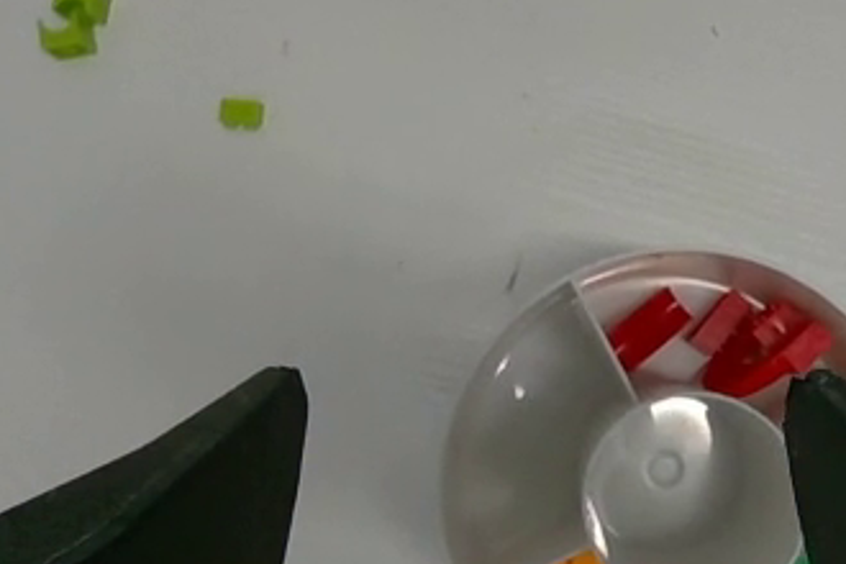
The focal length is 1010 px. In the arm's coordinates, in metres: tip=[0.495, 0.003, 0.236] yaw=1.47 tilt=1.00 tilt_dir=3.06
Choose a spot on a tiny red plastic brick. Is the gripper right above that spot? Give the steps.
Tiny red plastic brick: at (734, 306)
Spot straight below the gripper: (559, 385)
Offset right in the picture ~ 0.061 m
Offset up in the picture ~ 0.027 m
Picture right, in the arm's axes = (cos(yaw), sin(yaw)) = (cos(1.47), sin(1.47)) = (0.101, 0.995)
Picture up, in the arm's axes = (-sin(yaw), cos(yaw)) = (-0.995, 0.101)
Move = offset right * picture right + offset up * picture up = 0.061 * (0.101, 0.995) + 0.027 * (-0.995, 0.101) = (-0.021, 0.063) m
Goal = tip + move = (0.495, 0.003) + (-0.021, 0.063) = (0.474, 0.066) m
Distance to move = sqrt((-0.021)**2 + 0.063**2) = 0.066 m
Lined up (within 0.02 m)? 0.066 >= 0.02, so no
